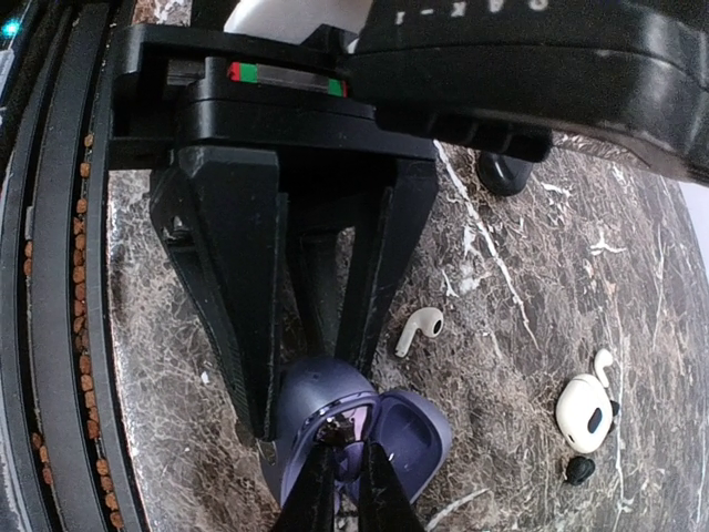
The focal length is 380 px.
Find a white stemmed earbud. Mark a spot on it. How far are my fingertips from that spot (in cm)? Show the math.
Where the fingertips would meet: pixel (345, 459), depth ≈ 9.4 cm
White stemmed earbud: pixel (424, 319), depth ≈ 18.8 cm
Ahead = object depth - fingertip depth = 18.8 - 9.4 = 9.4 cm
Right of the fingertips ≈ 4.1 cm
Down from the fingertips ≈ -2.5 cm
Distance = sqrt(ahead^2 + right^2 + down^2) = sqrt(9.4^2 + 4.1^2 + (-2.5)^2) = 10.6 cm
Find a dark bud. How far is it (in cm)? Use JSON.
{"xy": [577, 470], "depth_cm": 20.1}
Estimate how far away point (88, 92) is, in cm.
16.7
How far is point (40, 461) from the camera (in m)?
0.120
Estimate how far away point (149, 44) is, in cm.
6.1
